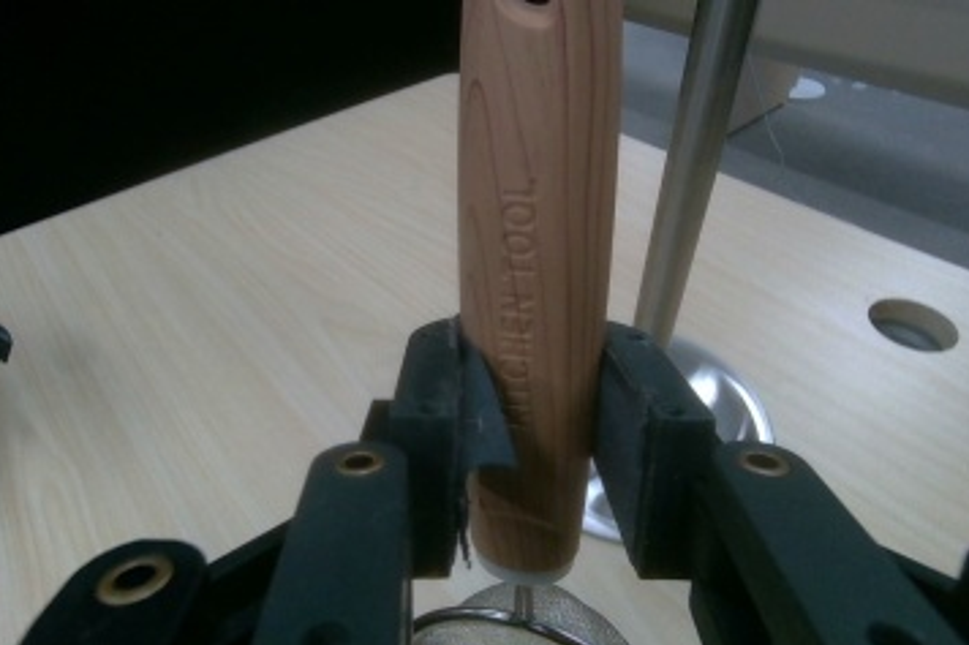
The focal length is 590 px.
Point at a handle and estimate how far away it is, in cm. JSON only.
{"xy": [540, 47], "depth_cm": 7.4}
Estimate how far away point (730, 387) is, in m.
0.330
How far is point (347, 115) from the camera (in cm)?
61.6
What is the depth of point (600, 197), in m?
0.083
